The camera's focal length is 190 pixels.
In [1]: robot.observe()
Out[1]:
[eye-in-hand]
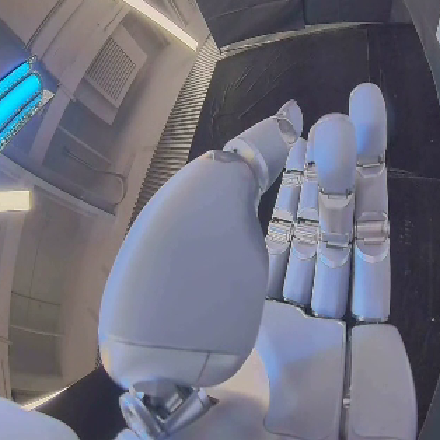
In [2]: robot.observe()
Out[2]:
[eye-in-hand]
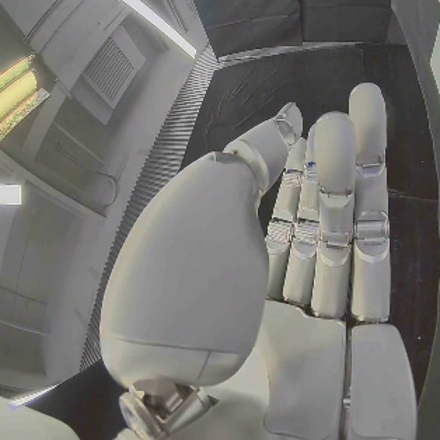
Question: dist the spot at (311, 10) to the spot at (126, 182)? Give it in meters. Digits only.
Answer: 1.78

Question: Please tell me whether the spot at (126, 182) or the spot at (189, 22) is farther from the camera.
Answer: spot at (189, 22)

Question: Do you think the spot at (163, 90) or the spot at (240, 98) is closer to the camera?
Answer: spot at (240, 98)

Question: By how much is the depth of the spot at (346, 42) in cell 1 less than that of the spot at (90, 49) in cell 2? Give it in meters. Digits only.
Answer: 0.37

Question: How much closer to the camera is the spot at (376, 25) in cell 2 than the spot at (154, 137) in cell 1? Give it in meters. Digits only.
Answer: 0.78

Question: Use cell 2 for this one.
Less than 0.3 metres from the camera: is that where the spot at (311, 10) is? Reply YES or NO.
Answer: NO

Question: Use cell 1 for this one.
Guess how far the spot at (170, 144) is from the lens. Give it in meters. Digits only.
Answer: 1.33

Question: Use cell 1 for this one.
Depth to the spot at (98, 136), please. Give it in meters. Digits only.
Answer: 1.50

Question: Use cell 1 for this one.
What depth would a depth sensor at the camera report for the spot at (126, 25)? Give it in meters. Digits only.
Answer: 1.45

